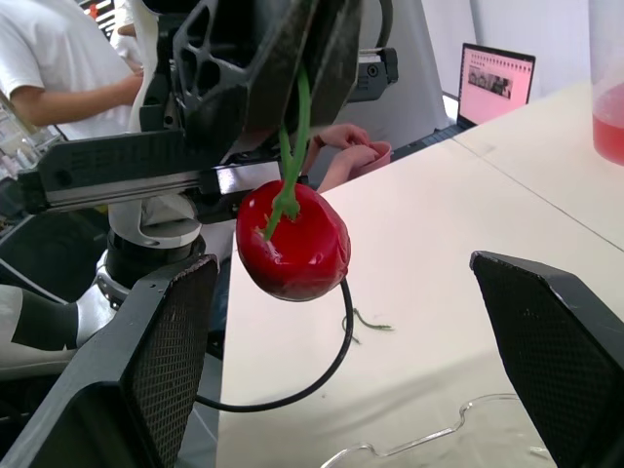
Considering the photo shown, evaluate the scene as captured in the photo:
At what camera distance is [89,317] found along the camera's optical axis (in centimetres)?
29.4

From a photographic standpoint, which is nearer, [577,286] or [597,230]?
[577,286]

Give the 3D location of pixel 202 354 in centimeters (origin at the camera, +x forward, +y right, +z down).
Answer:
(8.5, -2.5, 2.6)

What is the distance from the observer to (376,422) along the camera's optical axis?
0.294 meters

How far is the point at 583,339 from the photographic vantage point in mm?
63

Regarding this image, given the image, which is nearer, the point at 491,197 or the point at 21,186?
the point at 21,186

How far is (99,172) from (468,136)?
59.7 centimetres

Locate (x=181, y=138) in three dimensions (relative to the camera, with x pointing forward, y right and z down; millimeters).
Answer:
(105, -36, -27)

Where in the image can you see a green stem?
(292, 170)

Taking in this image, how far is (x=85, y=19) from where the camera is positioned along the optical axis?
3.550 feet

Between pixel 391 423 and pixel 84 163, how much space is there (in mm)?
276

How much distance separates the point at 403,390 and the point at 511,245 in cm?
19.0

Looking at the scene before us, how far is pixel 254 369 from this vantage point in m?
0.388

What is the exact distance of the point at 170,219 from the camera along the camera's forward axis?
25.8cm

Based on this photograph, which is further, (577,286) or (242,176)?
(242,176)

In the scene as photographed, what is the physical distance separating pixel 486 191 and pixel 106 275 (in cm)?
42.3

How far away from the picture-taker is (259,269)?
89mm

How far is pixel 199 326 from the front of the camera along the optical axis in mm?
85
